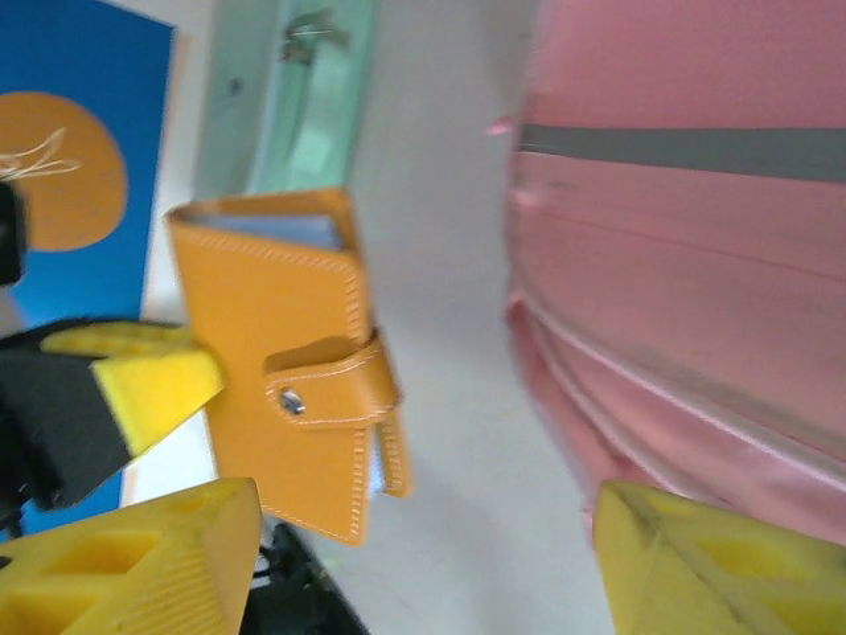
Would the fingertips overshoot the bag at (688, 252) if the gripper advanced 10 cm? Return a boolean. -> True
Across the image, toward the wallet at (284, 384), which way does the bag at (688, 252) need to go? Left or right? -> left
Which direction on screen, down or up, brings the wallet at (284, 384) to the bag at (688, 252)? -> up
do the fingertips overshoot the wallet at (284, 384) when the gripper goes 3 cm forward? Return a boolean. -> False
